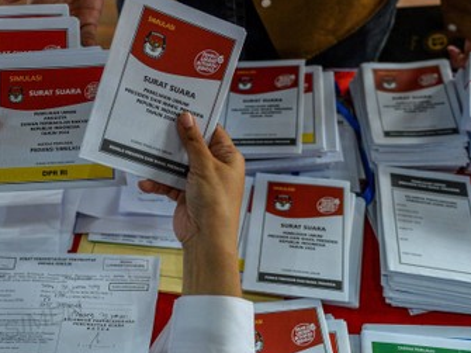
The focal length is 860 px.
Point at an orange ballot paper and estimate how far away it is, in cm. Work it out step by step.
Location: (159, 85)
Endpoints: (125, 170), (191, 9)
Apparent span = √((191 − 125)² + (170 − 9)²) = 174 px
True span ≈ 16.7 cm
Depth = focal length × true span ÷ apparent span = 860 × 16.7 ÷ 174 = 82.5 cm
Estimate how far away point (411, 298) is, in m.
0.901
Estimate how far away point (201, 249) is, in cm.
78.7
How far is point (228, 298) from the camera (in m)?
0.761
